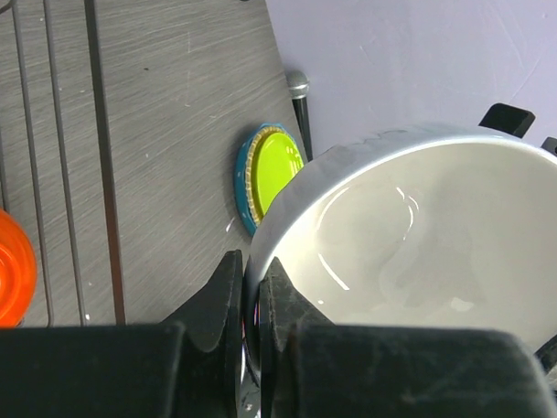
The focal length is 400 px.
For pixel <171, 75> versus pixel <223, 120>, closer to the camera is pixel <171, 75>.
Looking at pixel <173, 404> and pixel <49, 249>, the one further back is pixel <49, 249>.
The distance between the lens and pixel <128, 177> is 40 cm.
